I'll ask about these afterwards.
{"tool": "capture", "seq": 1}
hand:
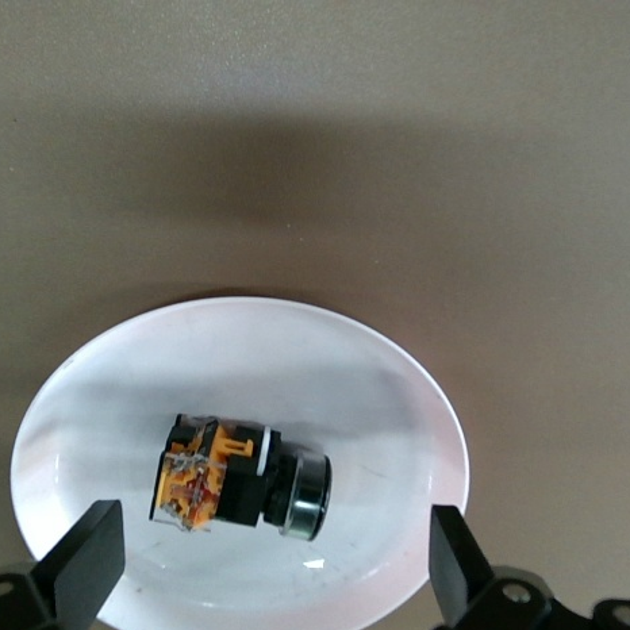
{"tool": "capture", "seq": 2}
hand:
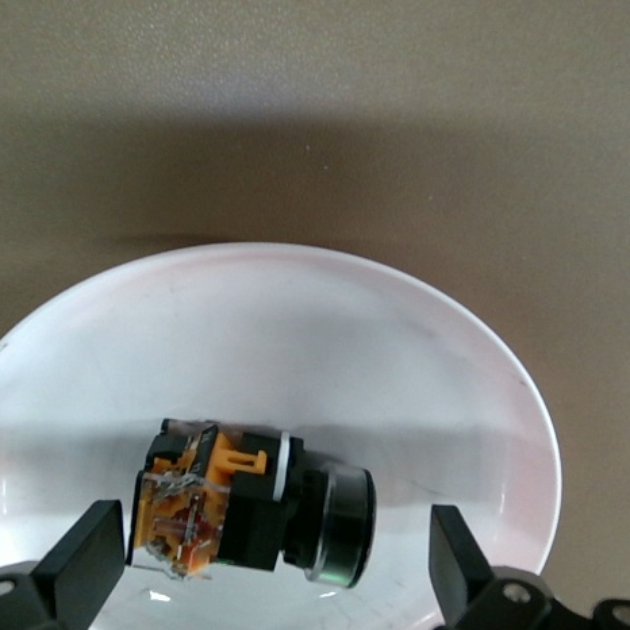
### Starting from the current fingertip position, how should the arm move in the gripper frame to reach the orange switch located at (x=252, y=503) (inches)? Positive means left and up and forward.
(0, 1, -1)

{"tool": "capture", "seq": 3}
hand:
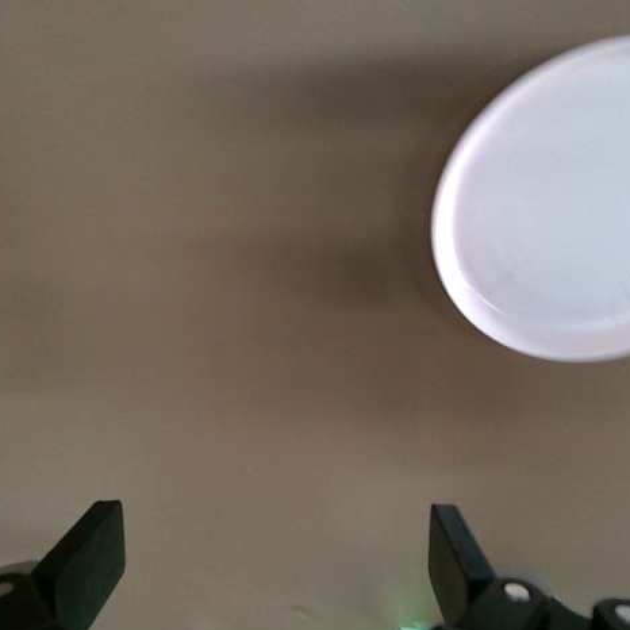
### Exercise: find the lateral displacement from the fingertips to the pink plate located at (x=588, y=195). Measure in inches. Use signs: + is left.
-7

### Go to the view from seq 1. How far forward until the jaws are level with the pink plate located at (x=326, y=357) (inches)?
2

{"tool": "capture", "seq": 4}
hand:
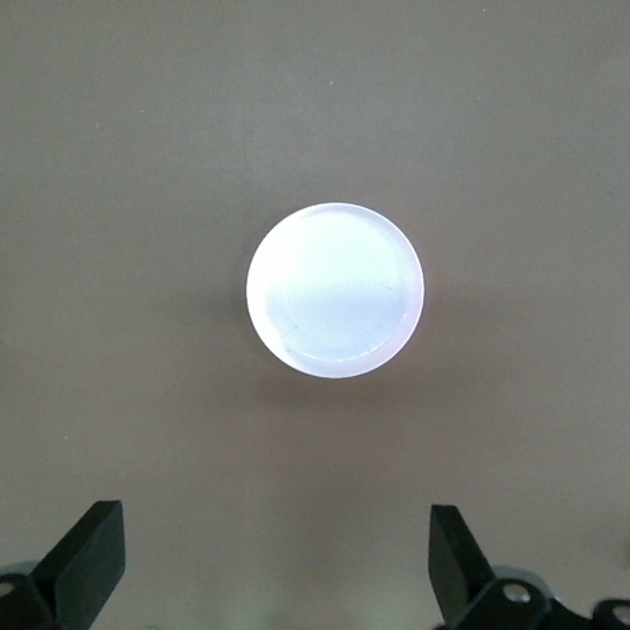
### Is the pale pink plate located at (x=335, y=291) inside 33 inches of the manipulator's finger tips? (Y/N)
Y

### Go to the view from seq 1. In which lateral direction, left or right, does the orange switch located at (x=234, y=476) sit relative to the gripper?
left

